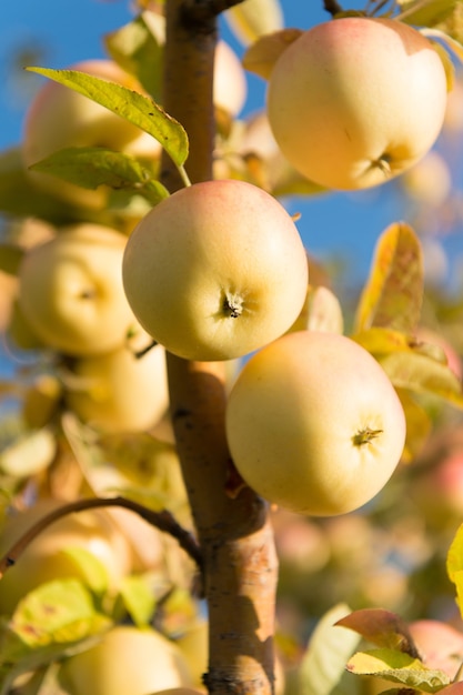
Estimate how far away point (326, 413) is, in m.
0.719
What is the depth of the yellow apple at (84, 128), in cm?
94.0
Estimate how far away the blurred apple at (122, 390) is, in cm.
101.2
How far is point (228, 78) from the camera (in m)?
0.998
